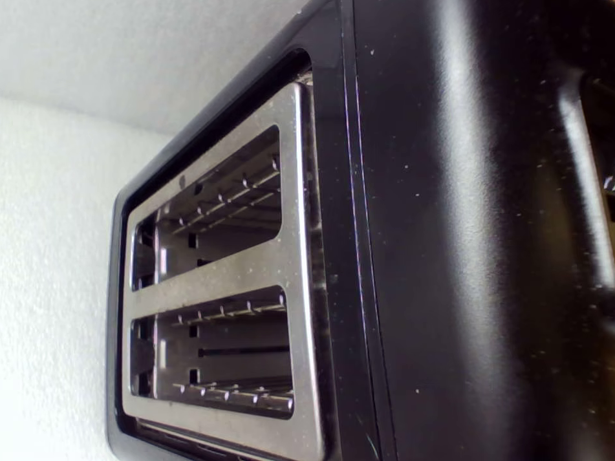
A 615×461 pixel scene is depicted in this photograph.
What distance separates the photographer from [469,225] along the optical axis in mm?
124

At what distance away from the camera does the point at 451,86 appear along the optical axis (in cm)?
13.3

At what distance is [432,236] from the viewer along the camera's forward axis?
0.423 ft

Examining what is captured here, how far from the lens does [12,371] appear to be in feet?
1.092

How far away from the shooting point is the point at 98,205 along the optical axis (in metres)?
0.426

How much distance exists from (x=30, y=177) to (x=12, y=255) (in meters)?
0.073

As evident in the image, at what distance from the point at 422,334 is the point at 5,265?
35.1cm

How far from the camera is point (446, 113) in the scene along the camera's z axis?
0.432 feet

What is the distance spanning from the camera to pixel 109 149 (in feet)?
1.499

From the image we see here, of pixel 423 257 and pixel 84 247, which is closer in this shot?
pixel 423 257

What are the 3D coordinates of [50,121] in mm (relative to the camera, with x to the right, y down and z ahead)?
(-236, -100, 432)

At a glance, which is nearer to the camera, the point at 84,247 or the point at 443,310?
the point at 443,310

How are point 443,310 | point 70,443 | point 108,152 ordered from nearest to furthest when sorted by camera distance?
point 443,310 → point 70,443 → point 108,152

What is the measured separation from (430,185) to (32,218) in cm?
36.4

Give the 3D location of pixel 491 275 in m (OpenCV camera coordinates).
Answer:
(0.044, 0.011, 0.120)

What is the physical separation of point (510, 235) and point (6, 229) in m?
0.383

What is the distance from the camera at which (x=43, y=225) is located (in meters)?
0.390

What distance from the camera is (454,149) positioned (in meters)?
0.129

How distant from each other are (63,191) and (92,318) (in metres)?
0.118

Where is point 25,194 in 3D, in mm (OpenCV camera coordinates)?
(-237, -31, 392)

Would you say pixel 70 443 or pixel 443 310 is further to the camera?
pixel 70 443

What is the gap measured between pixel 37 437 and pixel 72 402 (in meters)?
0.032

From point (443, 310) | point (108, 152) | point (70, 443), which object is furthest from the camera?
point (108, 152)
